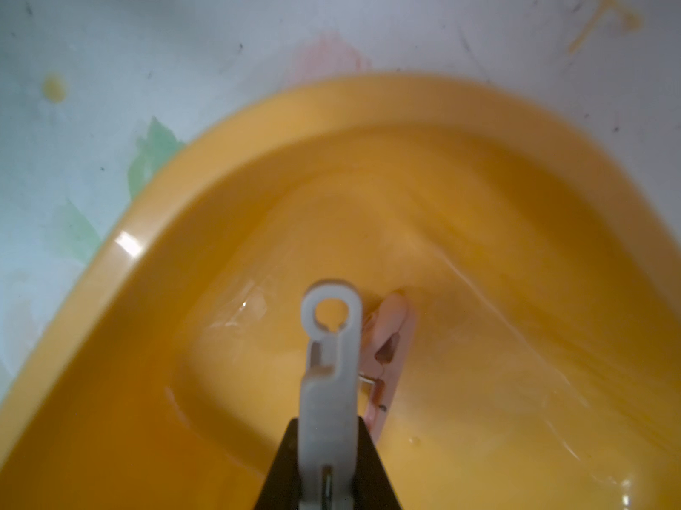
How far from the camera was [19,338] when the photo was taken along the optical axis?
11.7cm

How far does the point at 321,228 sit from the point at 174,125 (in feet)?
0.20

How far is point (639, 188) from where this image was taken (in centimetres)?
11.2

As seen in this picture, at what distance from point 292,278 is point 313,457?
0.196 ft

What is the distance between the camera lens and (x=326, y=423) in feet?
0.21

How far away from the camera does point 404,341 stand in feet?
0.38

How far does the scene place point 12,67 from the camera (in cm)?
9.3

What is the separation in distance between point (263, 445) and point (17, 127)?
15.5 cm

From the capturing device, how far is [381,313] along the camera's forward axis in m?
0.11

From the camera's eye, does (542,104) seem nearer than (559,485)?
Yes

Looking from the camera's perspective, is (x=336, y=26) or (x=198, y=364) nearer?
(x=336, y=26)

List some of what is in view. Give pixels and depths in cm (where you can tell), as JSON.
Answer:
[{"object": "pink clothespin", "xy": [389, 348], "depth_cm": 11.4}, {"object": "yellow tray", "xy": [136, 247]}, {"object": "white clothespin", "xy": [330, 375]}]

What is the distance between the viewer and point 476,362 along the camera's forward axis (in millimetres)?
125

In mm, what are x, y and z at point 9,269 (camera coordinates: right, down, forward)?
(-136, 5, 109)

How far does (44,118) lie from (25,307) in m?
0.07

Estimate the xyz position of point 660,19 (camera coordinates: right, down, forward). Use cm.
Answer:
(10.0, -6.9, 9.9)

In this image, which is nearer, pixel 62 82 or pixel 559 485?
pixel 62 82

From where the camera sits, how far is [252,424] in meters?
0.13
